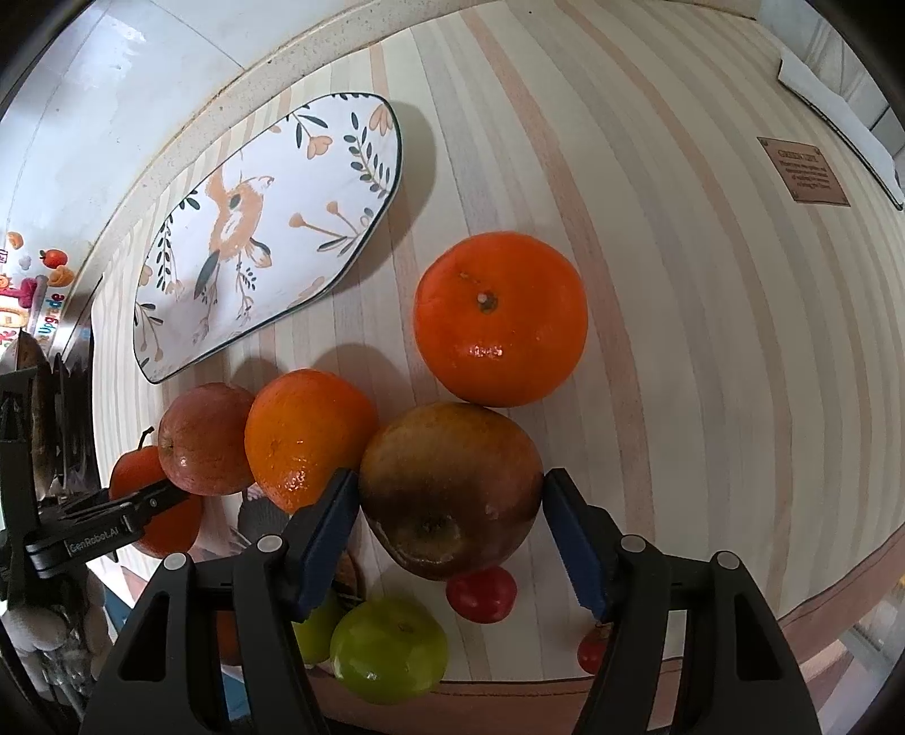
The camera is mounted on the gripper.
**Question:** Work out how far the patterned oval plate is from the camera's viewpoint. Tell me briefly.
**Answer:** About 7.3 inches.

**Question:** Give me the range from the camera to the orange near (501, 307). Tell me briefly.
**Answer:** Looks like 4.0 inches.

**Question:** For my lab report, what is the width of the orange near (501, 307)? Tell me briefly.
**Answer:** About 2.3 inches.

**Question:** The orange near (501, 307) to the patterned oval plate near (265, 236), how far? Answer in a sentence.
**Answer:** It's about 6.8 inches.

